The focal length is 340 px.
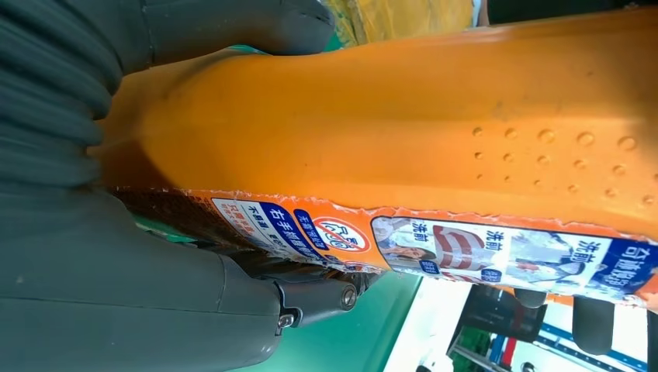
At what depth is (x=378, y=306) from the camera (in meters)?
0.530

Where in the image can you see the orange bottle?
(403,131)
